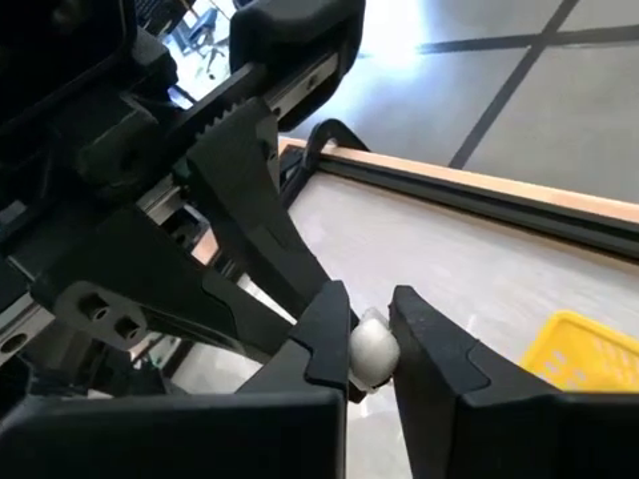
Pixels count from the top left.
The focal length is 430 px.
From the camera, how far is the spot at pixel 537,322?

approximately 28.5 centimeters

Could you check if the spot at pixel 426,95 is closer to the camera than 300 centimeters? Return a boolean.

true

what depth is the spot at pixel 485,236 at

approximately 35.1 centimeters

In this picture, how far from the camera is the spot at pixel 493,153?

approximately 154.3 centimeters

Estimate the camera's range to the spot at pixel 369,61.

approximately 260.4 centimeters

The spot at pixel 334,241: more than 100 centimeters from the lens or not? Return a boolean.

false

